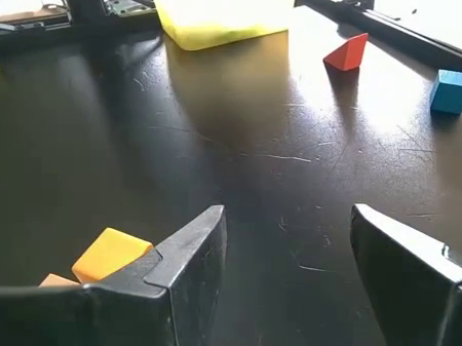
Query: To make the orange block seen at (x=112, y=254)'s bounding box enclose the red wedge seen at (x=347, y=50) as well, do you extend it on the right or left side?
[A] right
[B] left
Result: A
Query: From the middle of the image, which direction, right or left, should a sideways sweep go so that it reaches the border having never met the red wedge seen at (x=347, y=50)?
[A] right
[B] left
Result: B
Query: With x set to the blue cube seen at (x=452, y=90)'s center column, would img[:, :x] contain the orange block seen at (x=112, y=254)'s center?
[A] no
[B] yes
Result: B
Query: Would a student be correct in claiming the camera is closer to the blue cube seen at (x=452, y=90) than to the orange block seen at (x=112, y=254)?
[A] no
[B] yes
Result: A
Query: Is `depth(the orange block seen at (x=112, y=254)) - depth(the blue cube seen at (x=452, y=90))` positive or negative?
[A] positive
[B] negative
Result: B
